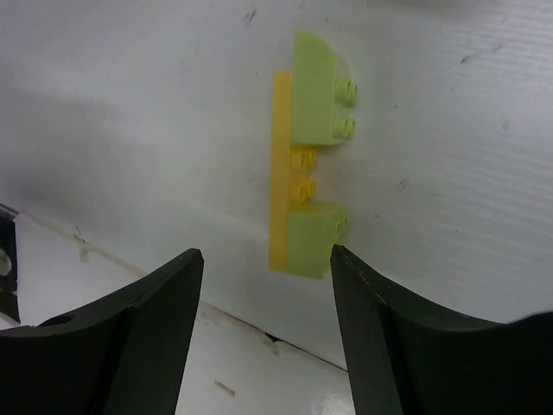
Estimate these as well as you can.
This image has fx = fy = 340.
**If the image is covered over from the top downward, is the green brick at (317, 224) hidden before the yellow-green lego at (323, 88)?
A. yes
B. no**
B

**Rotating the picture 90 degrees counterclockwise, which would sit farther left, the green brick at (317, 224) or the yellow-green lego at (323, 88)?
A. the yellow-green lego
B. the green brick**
A

